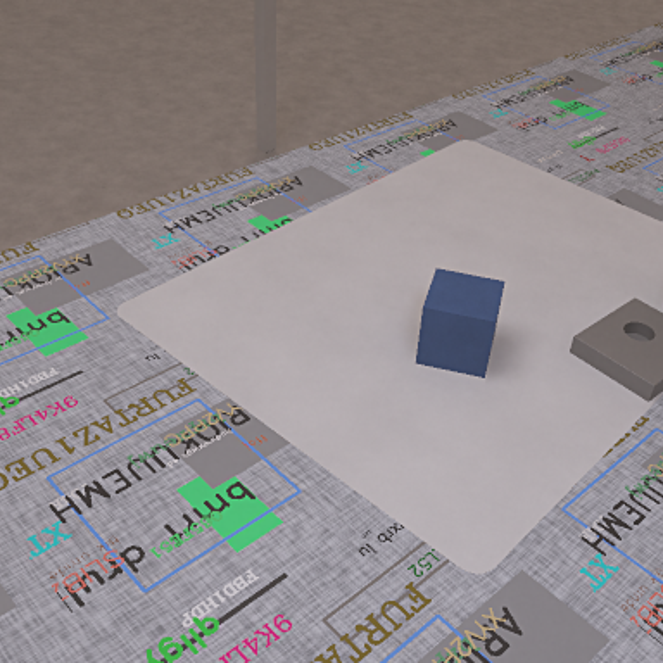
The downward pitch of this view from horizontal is 38 degrees.
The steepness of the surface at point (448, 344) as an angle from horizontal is 90 degrees.
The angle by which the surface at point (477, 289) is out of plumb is 90 degrees.
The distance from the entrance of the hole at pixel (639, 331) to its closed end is 0.01 m.
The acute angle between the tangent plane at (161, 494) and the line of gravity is 90 degrees.
